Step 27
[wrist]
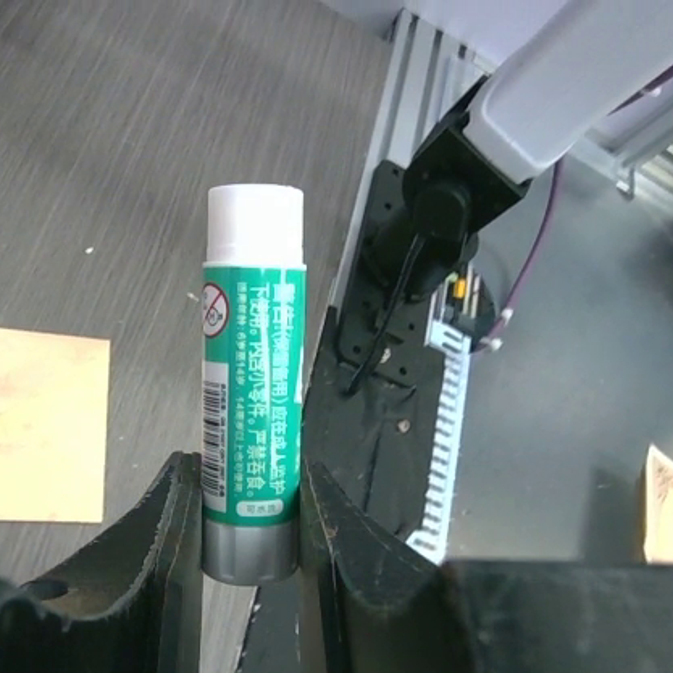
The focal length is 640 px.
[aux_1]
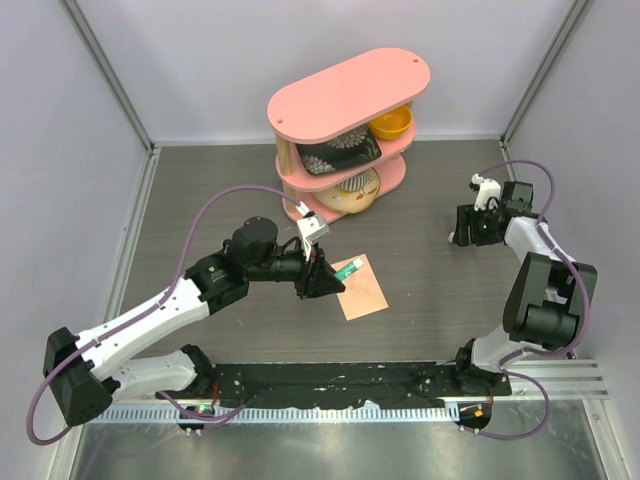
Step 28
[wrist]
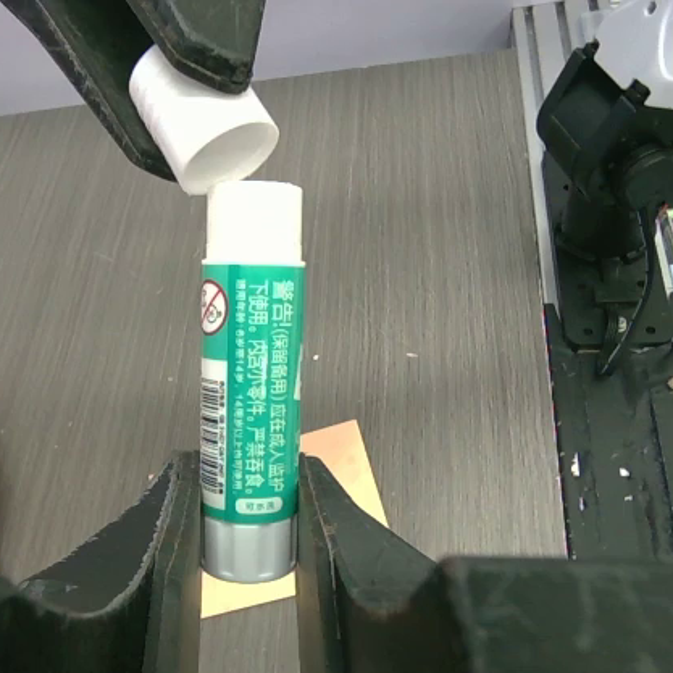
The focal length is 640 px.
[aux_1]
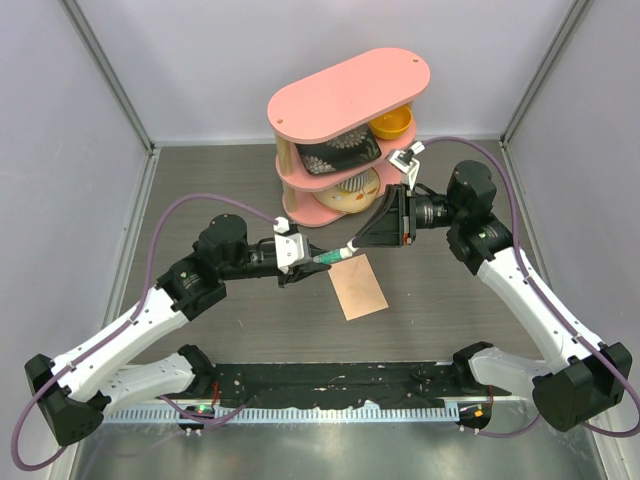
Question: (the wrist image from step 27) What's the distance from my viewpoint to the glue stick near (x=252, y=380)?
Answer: Roughly 0.113 m from the viewpoint.

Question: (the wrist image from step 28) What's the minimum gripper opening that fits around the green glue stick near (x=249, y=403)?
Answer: I'd put it at 0.018 m.

